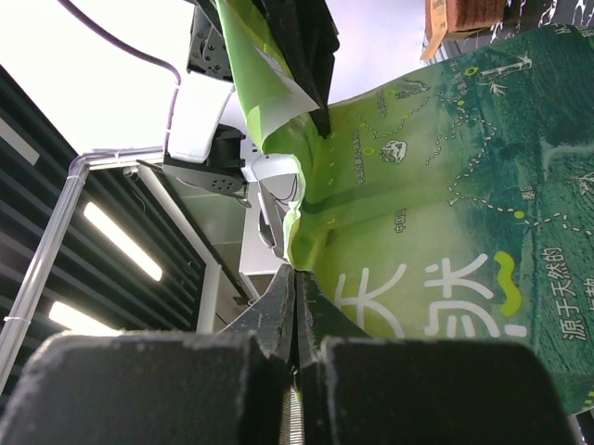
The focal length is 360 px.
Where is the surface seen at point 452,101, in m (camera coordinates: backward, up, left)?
(-0.181, 0.063, -0.076)

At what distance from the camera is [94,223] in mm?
2621

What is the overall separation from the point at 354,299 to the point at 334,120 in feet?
0.376

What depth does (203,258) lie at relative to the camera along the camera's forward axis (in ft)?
12.947

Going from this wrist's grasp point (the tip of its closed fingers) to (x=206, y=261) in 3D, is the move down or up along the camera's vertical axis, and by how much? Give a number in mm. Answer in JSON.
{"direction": "down", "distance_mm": 370}

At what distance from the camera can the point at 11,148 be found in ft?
5.955

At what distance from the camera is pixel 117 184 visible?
2.844 m

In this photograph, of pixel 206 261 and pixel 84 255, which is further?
pixel 206 261

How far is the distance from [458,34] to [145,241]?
3093 millimetres

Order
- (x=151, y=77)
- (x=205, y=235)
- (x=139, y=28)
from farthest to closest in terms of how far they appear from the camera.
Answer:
1. (x=205, y=235)
2. (x=151, y=77)
3. (x=139, y=28)

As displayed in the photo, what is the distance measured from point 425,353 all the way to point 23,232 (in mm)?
2524

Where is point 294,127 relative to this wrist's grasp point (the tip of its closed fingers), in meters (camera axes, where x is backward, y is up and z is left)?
(-0.020, 0.065, 0.001)

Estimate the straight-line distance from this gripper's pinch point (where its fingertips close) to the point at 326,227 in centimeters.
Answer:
2.7

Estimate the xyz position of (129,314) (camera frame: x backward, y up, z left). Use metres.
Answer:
(-3.082, -0.755, 1.461)

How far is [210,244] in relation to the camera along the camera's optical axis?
12.652ft

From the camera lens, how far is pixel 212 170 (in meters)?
0.541

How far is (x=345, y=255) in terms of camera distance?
6.03 inches

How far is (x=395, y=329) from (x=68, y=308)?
9.659 feet

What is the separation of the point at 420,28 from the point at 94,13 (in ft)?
2.082

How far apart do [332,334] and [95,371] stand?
5.5 centimetres

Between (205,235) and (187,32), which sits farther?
(205,235)

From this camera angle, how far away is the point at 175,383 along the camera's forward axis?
0.032m

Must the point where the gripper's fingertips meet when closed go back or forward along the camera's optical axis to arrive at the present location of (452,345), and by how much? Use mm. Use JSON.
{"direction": "back", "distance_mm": 115}

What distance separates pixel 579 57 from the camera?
16.2 centimetres

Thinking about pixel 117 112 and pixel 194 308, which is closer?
pixel 117 112

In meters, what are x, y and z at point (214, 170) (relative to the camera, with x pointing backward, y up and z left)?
(-0.543, 0.084, 0.128)

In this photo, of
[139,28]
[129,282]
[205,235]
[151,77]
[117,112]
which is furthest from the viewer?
[205,235]
